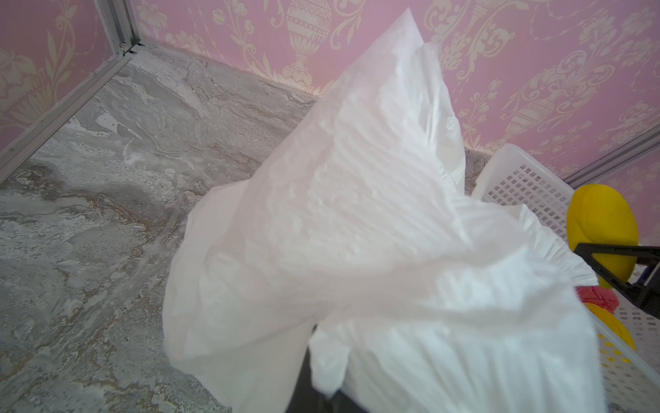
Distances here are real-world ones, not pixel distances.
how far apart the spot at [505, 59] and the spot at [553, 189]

25.8cm

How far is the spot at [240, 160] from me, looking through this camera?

34.9cm

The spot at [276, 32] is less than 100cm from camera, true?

yes

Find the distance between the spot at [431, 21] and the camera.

42.1cm

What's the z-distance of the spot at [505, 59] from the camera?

46.5cm

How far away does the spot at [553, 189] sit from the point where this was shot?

43.1cm

